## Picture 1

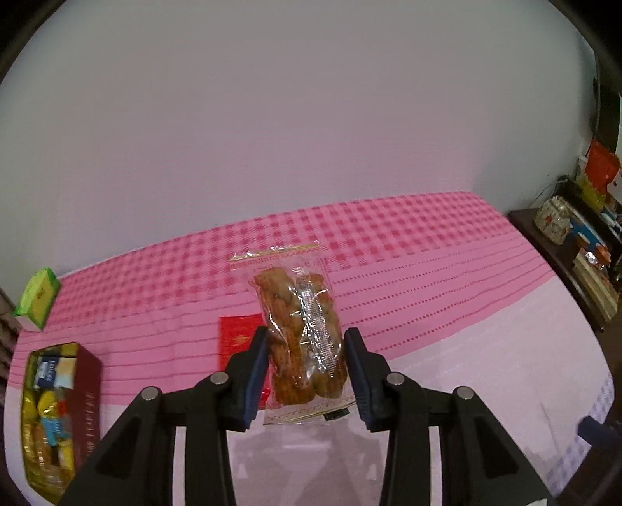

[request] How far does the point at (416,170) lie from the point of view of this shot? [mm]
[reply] 392
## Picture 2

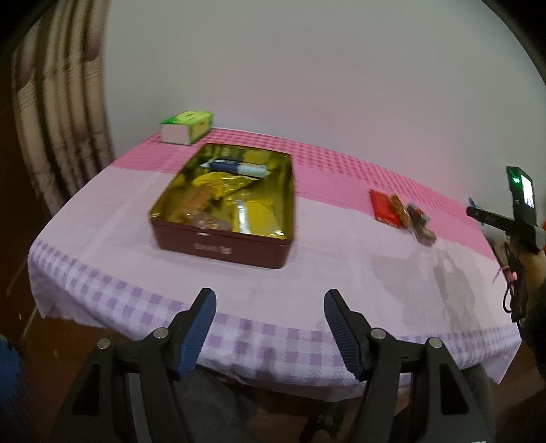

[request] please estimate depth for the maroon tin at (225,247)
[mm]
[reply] 240
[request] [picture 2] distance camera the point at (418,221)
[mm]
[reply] 355
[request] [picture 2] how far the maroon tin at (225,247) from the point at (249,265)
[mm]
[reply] 40
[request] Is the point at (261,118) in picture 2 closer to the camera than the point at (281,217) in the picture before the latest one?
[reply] No
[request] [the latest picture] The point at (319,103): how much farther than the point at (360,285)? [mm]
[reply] 228
